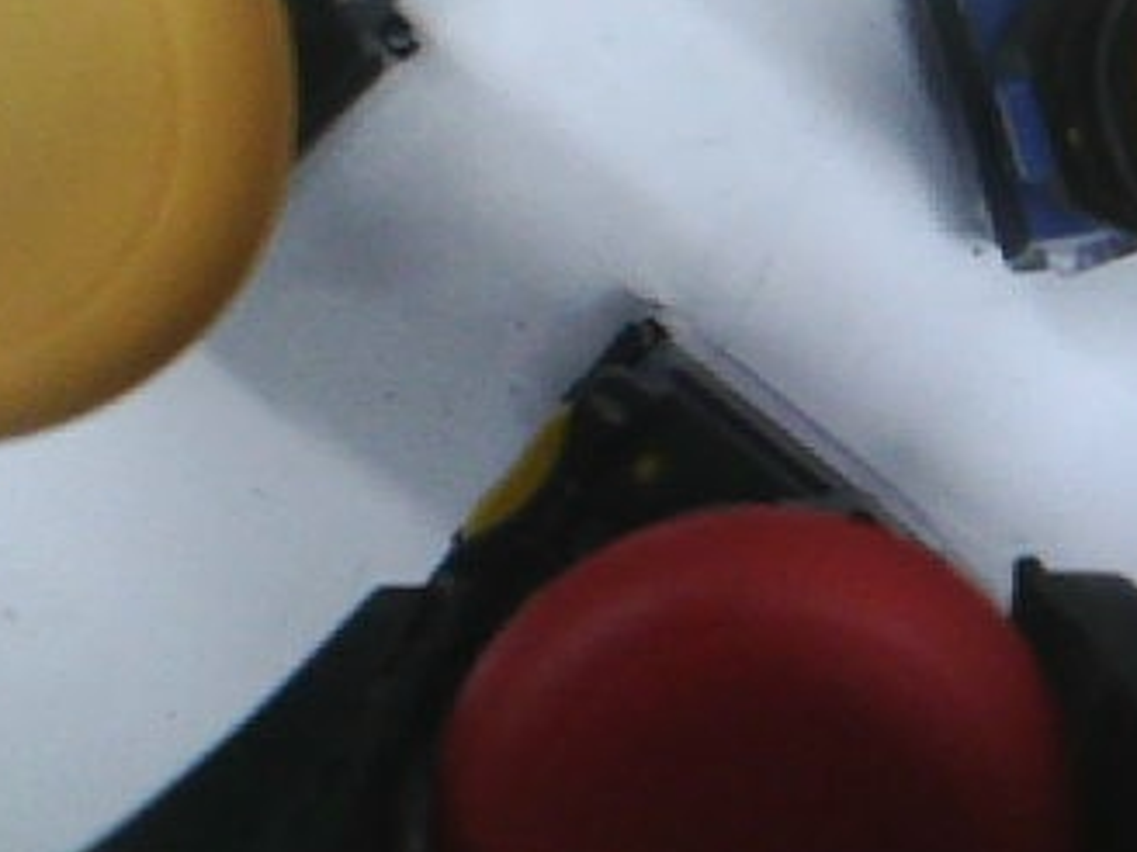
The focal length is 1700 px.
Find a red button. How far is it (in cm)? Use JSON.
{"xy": [750, 826], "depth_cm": 9.7}
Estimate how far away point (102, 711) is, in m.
0.168
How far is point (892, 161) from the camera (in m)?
0.169
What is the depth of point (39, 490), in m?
0.165
